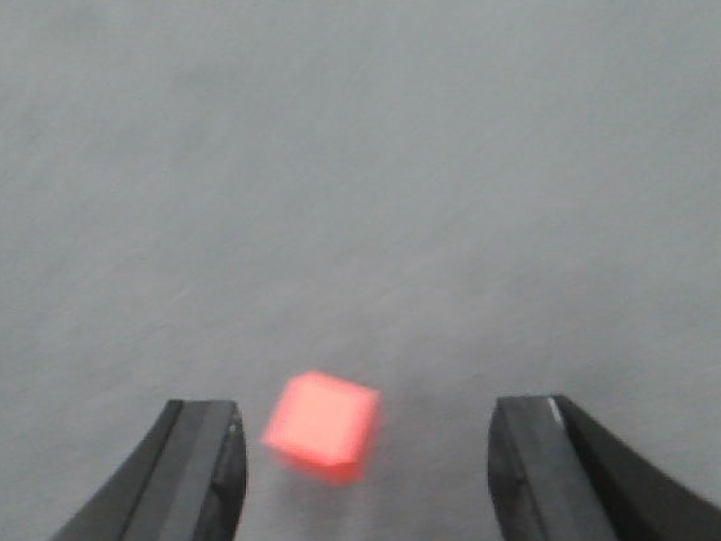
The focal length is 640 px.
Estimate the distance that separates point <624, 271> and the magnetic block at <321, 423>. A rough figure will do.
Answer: 20 cm
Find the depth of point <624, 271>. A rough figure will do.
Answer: 38 cm
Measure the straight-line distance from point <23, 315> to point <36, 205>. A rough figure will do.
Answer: 9 cm
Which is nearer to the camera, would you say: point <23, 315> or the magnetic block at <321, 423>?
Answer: The magnetic block at <321, 423>
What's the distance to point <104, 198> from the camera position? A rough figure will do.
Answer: 43 cm
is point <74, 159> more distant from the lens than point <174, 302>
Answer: Yes
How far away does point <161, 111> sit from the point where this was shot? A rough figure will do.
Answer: 48 cm
